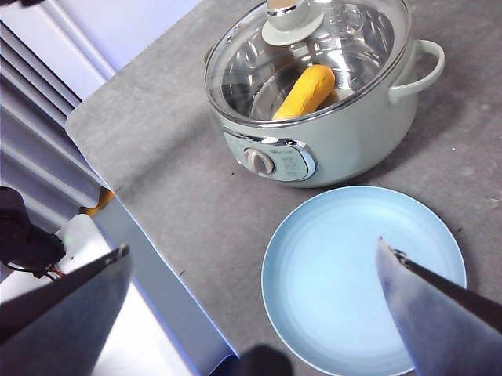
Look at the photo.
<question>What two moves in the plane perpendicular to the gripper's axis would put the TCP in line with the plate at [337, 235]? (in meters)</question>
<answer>right 0.094 meters / down 0.129 meters</answer>
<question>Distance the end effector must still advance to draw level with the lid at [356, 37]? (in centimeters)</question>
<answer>around 37.4 centimeters</answer>
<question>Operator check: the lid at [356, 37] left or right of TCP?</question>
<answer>right</answer>
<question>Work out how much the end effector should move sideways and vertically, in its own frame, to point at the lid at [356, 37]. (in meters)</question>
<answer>right 0.127 meters / up 0.087 meters</answer>
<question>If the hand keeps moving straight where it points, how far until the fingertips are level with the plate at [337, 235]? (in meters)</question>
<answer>around 0.247 meters</answer>
